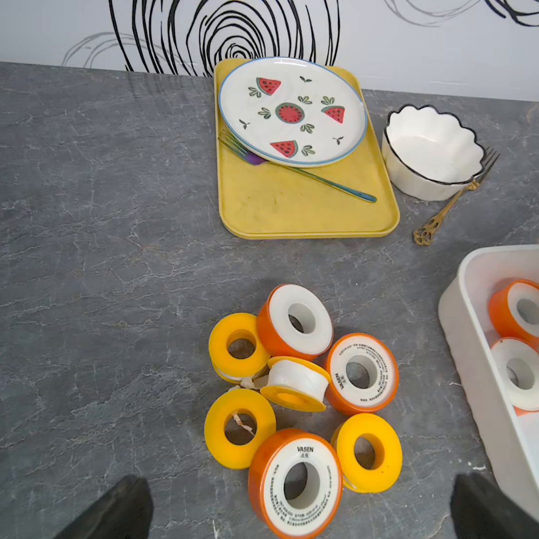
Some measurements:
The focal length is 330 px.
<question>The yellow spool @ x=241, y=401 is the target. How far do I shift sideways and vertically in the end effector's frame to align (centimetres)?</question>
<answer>Move the gripper 4.9cm left and 11.1cm down.</answer>
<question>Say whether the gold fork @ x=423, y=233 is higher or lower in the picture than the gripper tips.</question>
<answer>The gold fork @ x=423, y=233 is higher in the picture.</answer>
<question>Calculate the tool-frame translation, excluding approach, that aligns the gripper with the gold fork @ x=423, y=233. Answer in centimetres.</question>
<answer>It's 15.8cm right and 3.2cm down.</answer>
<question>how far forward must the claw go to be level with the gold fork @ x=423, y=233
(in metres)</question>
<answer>0.350m along the approach axis.</answer>
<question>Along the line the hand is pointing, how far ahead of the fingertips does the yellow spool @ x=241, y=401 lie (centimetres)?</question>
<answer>Roughly 15.3cm ahead of the tips.</answer>
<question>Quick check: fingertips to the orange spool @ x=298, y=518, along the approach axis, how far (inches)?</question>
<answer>3.5in in the pointing direction.</answer>
